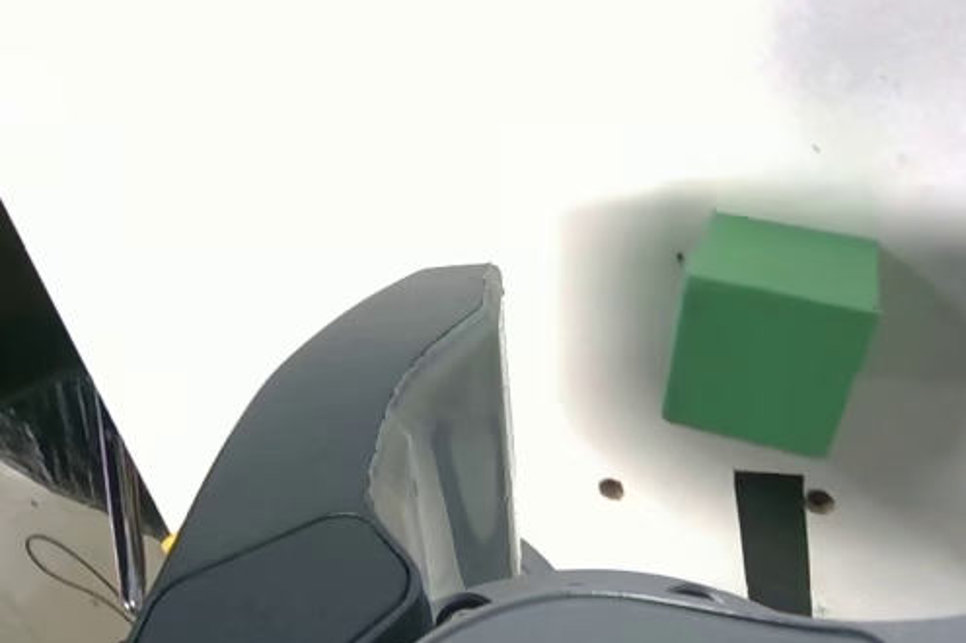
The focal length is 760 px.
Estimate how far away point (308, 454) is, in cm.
8.2
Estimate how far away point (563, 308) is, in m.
0.227
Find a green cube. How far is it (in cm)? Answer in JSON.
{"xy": [778, 320], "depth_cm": 16.1}
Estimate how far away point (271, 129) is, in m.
0.236
